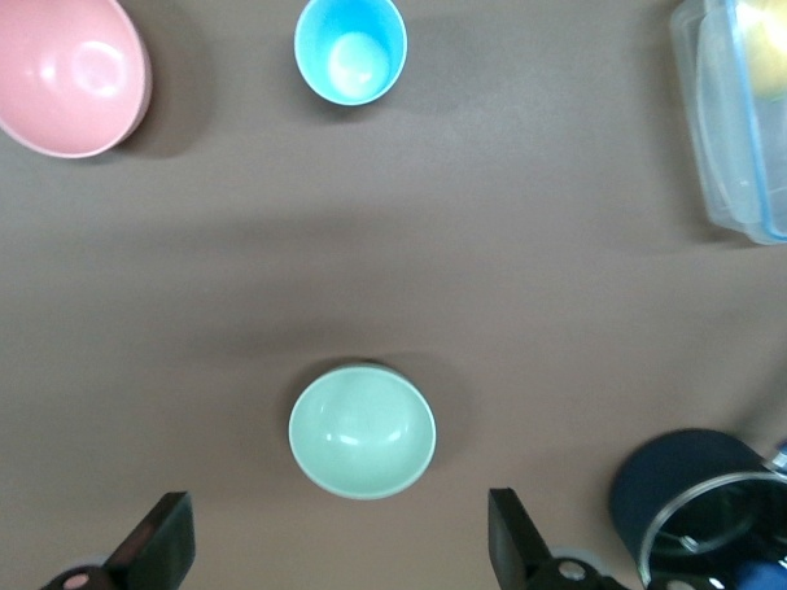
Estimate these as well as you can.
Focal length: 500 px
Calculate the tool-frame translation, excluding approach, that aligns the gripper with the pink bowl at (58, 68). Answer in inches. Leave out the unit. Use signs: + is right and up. [-9.8, 9.2]
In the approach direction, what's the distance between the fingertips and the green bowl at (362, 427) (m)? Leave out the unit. 0.331
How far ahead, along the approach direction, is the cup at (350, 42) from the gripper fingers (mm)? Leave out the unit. 273
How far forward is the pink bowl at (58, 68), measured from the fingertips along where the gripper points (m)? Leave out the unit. 0.279
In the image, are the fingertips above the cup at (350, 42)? no
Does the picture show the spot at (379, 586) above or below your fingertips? below
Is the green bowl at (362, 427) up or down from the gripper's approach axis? down
